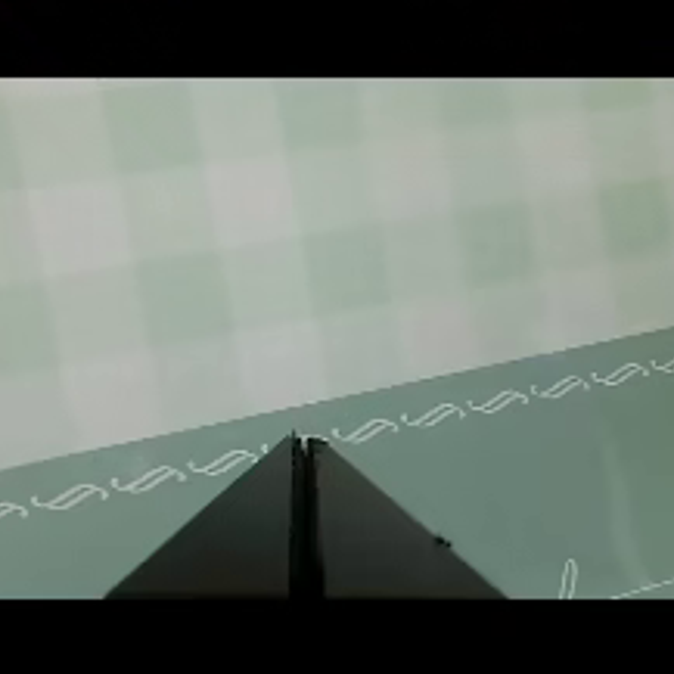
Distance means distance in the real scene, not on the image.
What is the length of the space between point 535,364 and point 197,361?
16.6cm

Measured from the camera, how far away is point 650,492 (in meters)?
0.388

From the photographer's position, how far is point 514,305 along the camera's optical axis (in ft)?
1.217

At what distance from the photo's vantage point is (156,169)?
0.331 m

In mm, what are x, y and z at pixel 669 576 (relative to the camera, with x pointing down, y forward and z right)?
(125, 390, 173)

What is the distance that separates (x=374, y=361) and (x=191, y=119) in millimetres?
139

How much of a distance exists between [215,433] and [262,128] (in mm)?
140

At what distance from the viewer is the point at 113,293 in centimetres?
32.6

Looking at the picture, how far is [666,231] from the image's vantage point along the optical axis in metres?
0.391

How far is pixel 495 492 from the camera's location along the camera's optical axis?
0.368 m

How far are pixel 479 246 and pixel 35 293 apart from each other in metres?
0.207

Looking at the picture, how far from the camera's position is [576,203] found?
37.9 centimetres

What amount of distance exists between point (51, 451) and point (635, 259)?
298 mm

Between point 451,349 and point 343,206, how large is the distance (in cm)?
8.6

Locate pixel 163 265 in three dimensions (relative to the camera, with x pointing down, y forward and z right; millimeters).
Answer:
(-32, 331, -77)

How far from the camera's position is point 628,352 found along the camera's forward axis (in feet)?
1.265

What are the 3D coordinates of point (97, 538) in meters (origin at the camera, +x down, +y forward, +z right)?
(0.089, 0.325, -0.105)

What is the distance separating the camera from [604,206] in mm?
382
